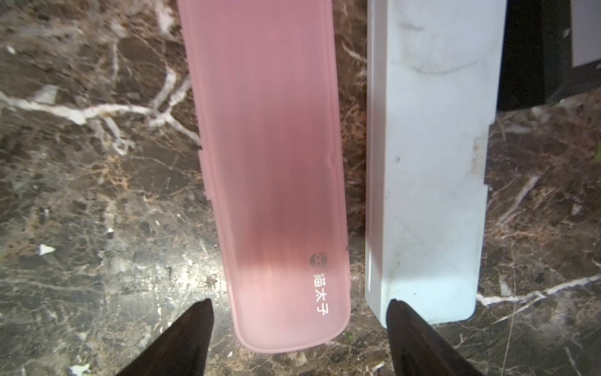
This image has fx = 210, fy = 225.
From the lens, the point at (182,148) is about 13 centimetres away.
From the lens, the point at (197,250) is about 14 centimetres away.
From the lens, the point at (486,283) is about 16 centimetres away.
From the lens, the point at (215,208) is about 12 centimetres away.
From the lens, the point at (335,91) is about 12 centimetres away.
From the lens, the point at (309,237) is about 13 centimetres away.
